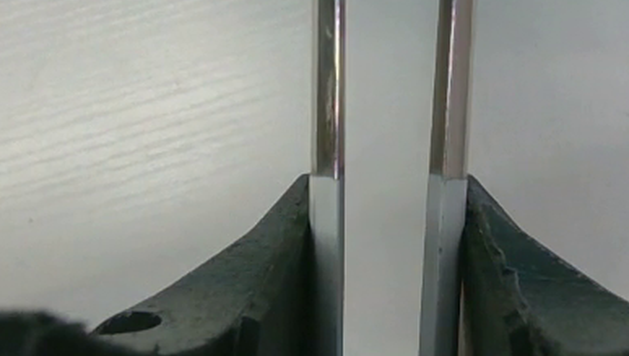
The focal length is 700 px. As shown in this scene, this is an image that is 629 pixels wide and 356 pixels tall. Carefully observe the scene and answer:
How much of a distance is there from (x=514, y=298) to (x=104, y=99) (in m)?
0.186

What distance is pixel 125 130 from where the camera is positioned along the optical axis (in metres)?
0.241

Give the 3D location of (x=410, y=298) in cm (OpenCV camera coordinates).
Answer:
(3.6, 4.3, 25.8)

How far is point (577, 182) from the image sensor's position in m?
0.246

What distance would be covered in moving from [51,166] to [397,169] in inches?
4.56

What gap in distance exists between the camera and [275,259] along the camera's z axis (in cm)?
9.8

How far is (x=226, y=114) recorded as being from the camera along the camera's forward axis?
0.240 m

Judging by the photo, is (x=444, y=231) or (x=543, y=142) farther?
(x=543, y=142)

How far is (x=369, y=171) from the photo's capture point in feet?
0.803

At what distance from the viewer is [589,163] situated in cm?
24.4

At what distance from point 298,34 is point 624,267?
5.80 inches

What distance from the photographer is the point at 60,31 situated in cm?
23.3

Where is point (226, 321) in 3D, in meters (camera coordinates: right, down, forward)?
(-0.009, 0.015, 0.077)

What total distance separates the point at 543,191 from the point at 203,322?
7.68 inches

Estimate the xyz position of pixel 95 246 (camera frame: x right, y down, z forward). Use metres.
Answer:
(-0.073, 0.022, 0.252)

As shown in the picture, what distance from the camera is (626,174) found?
9.65 inches

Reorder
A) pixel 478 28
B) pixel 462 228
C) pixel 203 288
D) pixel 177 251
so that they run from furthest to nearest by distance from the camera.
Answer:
pixel 177 251 → pixel 478 28 → pixel 462 228 → pixel 203 288

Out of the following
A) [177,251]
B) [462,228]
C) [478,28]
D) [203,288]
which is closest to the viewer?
[203,288]

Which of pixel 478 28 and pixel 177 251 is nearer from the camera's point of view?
pixel 478 28

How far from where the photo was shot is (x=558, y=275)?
0.293 ft

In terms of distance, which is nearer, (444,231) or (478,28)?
(444,231)

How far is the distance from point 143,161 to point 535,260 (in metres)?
0.174
